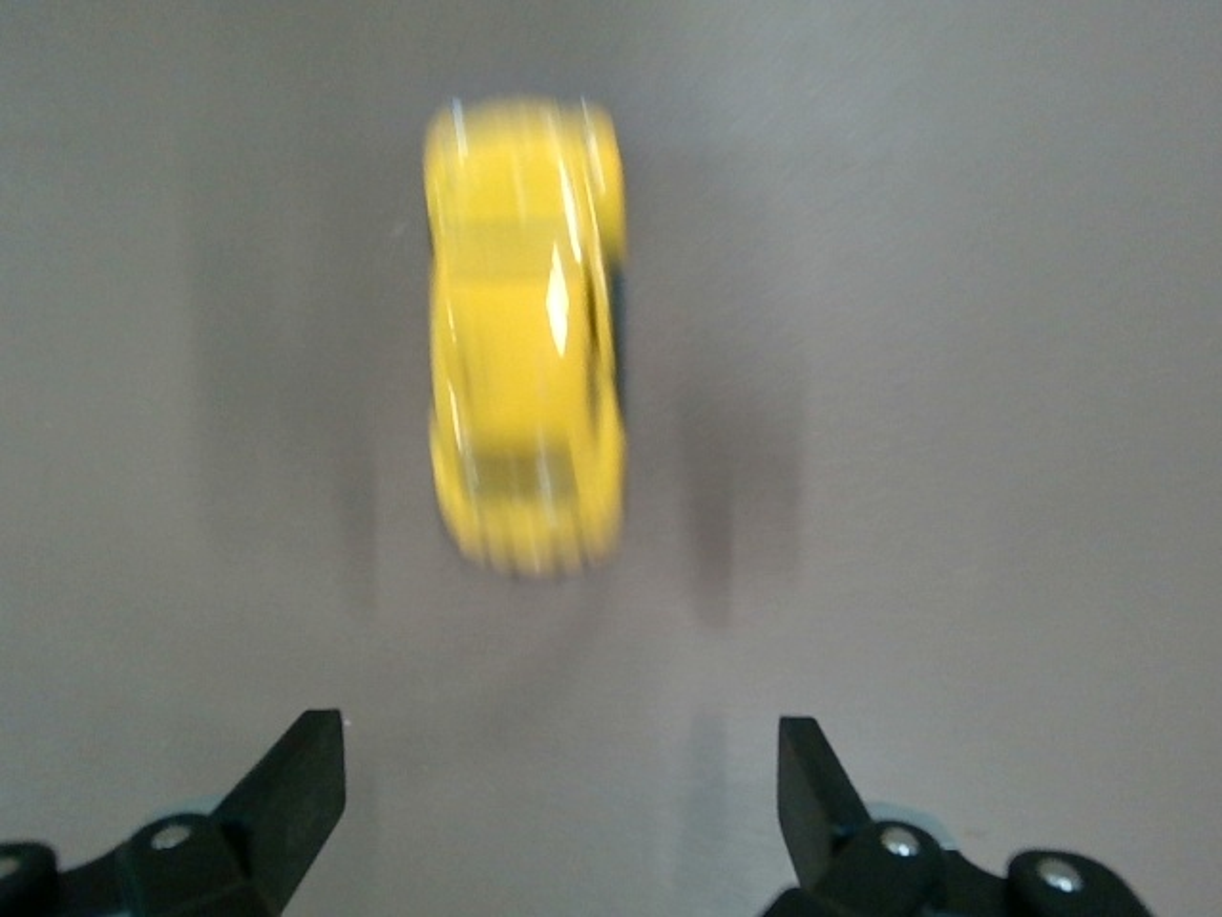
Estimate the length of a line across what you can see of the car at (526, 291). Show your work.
Actual size ≈ 12.2 cm
Endpoints: (522, 100), (533, 573)
Size in pixels = √((533 - 522)² + (573 - 100)²) = 473 px
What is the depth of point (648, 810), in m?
0.194
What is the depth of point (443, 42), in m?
0.189
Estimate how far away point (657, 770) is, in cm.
19.3
